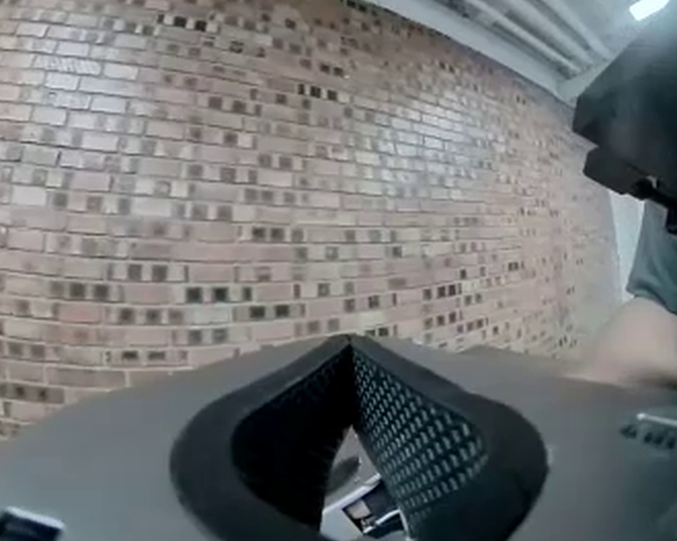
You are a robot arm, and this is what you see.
Estimate the true distance between the point at [193, 138] and the point at [528, 320].
Measured point to point, the point at [193, 138] and the point at [528, 320] are 72.9 in apart.
So how far away from us is the point at [528, 320] in this picture?
In this image, the depth of the point at [528, 320] is roughly 64.5 in.
How much distance lies between the point at [204, 328] and the point at [306, 179], point to point?
A string stretched from the point at [204, 328] to the point at [306, 179] would measure 22.9 in.
How far is it from the point at [239, 3] over to the point at [177, 80]?
A string stretched from the point at [239, 3] to the point at [177, 80] would measure 17.1 in.
